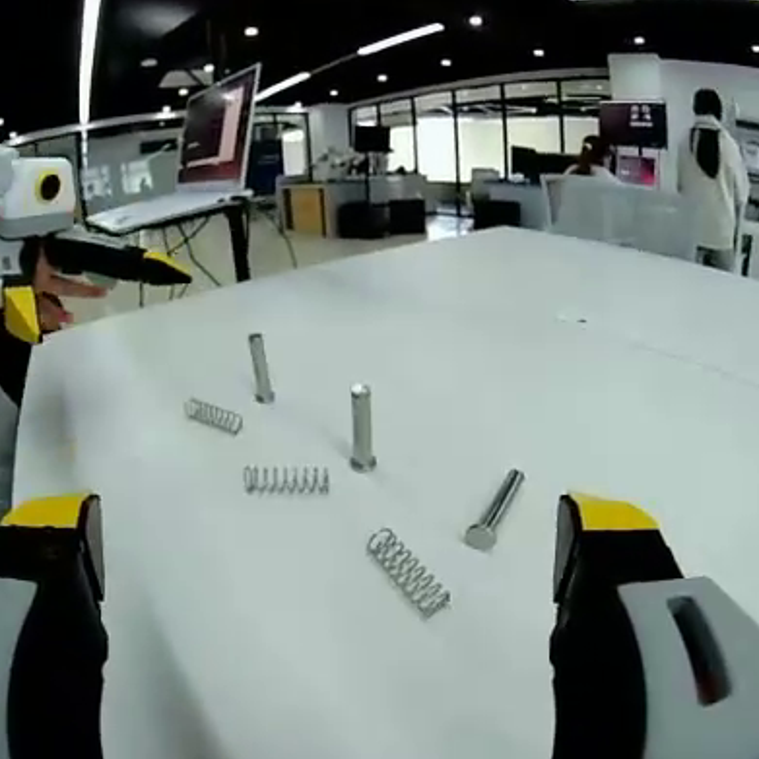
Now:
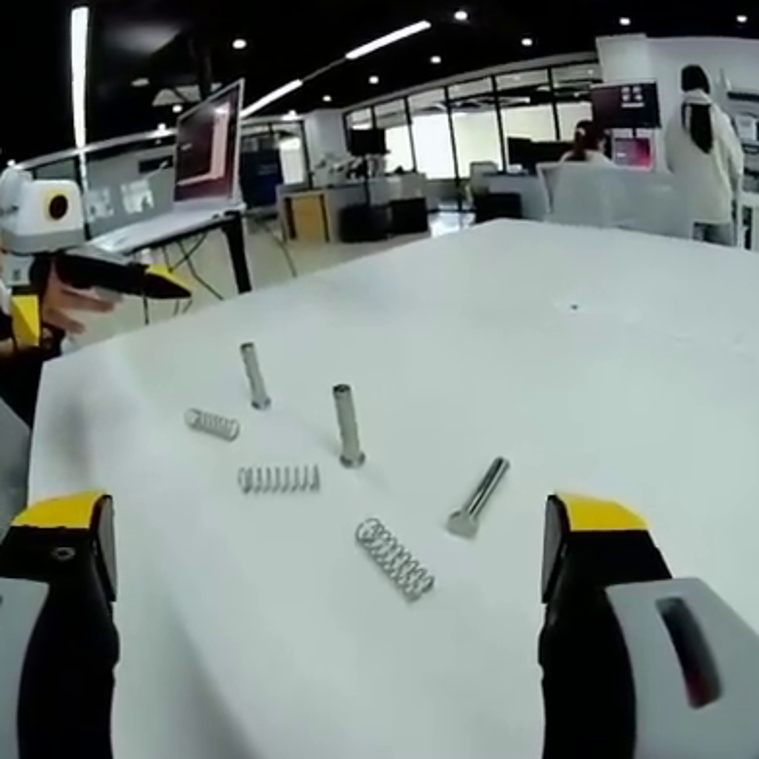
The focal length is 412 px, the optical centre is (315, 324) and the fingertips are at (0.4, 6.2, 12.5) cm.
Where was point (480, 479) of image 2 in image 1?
[496, 491]
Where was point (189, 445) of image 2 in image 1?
[188, 437]
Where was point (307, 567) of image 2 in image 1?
[316, 577]
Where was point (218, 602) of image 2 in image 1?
[218, 609]
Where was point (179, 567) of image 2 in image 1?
[176, 569]
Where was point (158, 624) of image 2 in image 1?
[142, 619]
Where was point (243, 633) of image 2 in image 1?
[246, 645]
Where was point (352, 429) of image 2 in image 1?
[366, 433]
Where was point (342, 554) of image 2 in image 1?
[350, 564]
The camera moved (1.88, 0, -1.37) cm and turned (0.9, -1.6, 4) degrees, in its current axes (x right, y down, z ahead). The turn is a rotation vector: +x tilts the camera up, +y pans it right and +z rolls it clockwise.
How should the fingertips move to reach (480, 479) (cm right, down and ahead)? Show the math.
Same point in image 1: (496, 491)
Lens distortion: too large to triangulate
Depth by eye ≈ 22.3 cm
Right of the camera ≈ 10.0 cm
Down from the camera ≈ 9.4 cm
Offset = (right, down, depth) − fingertips = (10.0, 9.4, 22.3) − (0.4, 6.2, 12.5) = (9.6, 3.2, 9.8) cm
Between the fingers? no
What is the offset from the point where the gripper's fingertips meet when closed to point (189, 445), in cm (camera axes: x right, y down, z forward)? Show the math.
Same point in image 1: (188, 437)
Lens distortion: too large to triangulate
Depth by eye ≈ 31.2 cm
Right of the camera ≈ -10.2 cm
Down from the camera ≈ 9.8 cm
Offset = (right, down, depth) − fingertips = (-10.2, 9.8, 31.2) − (0.4, 6.2, 12.5) = (-10.6, 3.6, 18.7) cm
Between the fingers? no
